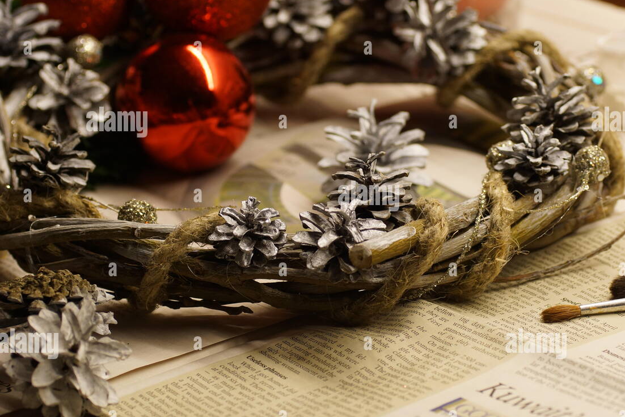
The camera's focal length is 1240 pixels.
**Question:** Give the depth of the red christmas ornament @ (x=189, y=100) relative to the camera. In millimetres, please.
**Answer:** 504 millimetres, roughly.

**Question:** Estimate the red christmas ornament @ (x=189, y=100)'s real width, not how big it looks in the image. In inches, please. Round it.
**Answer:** Best guess: 2 inches.

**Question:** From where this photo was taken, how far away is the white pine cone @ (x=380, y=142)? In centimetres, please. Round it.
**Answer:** Roughly 49 centimetres from the viewpoint.

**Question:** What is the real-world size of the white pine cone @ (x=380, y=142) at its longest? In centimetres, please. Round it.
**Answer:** Somewhere around 4 centimetres.

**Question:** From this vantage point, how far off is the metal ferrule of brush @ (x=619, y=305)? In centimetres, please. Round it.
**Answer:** Maybe 44 centimetres.

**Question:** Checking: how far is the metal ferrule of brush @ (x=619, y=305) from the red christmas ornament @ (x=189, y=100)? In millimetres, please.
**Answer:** Just about 191 millimetres.

